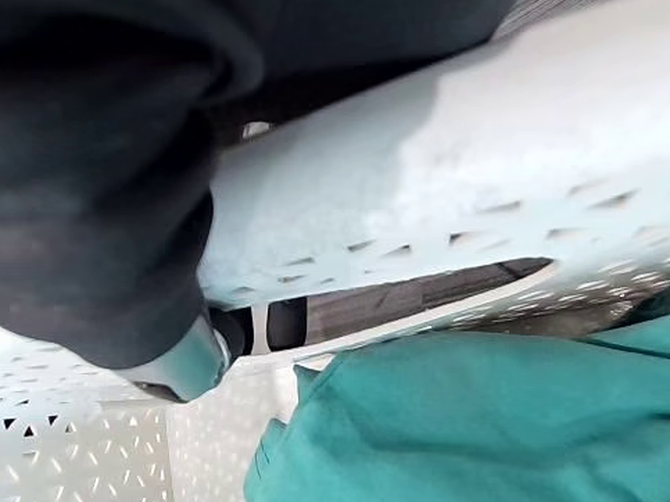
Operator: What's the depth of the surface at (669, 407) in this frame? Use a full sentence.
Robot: Relative to the camera, the surface at (669, 407) sits at a depth of 13.5cm.
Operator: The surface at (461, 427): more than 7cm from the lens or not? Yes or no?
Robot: Yes.
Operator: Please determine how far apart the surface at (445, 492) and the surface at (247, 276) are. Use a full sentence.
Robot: A straight line from the surface at (445, 492) to the surface at (247, 276) would be 9.8cm long.
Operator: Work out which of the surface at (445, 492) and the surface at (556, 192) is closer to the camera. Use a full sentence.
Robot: Weighing the surface at (445, 492) against the surface at (556, 192) for camera distance, the nearer is the surface at (556, 192).
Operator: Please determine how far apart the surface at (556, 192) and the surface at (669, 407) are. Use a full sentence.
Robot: From the surface at (556, 192) to the surface at (669, 407) it is 10.7cm.
